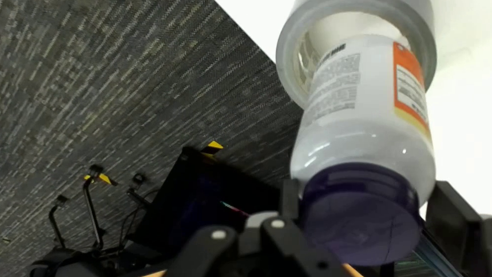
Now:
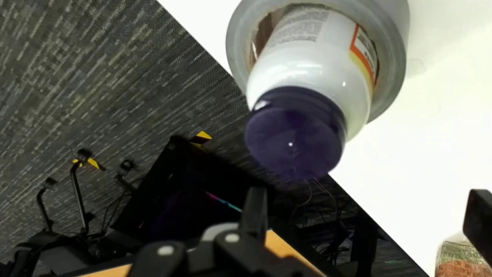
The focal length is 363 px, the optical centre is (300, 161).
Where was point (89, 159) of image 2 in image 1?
[100, 175]
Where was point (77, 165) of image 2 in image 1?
[90, 181]
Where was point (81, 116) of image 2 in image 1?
[93, 132]
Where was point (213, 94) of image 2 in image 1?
[224, 104]
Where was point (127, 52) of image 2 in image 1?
[139, 67]
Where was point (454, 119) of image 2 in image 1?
out of view
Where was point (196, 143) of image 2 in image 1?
[208, 154]
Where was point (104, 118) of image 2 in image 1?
[116, 133]
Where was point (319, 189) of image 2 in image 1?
hidden
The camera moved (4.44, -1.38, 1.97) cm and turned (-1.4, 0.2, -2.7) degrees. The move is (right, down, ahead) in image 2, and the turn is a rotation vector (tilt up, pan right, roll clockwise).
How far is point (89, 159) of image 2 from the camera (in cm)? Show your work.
In image 1: (100, 175)
Lens distortion: small
Without the rotation = (100, 175) rotated by (1.4, -0.2, 2.7) degrees = (98, 157)
Parallax in x = 98 − 89 = 9 px, too small to triangulate
Depth ≈ 198.1 cm
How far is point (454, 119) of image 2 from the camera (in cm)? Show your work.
In image 1: out of view, so can't triangulate
Depth ≈ 26.8 cm
